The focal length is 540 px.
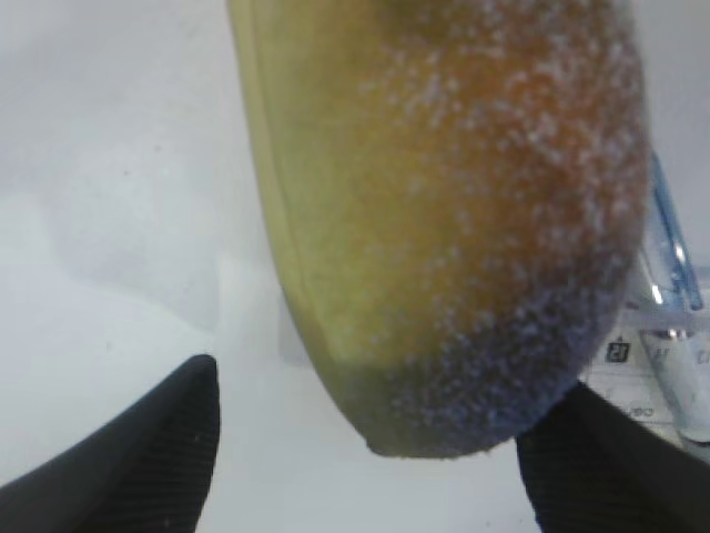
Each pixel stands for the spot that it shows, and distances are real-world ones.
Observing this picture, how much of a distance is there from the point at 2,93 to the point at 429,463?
0.141 m

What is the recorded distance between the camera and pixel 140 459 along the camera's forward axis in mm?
81

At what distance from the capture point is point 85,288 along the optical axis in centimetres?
14.0

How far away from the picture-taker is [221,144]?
128 mm

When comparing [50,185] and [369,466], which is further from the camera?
[369,466]

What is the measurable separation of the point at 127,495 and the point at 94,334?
0.077 m

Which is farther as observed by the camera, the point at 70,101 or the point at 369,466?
the point at 369,466

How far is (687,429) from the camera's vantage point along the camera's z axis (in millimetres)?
140

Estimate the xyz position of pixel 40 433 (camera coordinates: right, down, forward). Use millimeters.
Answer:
(-88, 52, 154)

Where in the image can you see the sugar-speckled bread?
(466, 222)

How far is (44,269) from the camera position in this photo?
0.139m

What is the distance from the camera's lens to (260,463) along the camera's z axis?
15.4cm

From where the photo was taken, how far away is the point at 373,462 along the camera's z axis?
15.2 centimetres

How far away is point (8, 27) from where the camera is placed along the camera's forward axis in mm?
122

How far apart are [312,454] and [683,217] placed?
11.2 centimetres

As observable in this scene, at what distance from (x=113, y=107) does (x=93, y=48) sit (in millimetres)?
13

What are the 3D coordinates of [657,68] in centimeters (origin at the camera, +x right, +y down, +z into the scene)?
(6.6, -3.9, 12.0)

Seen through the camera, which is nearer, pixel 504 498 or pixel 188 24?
pixel 188 24
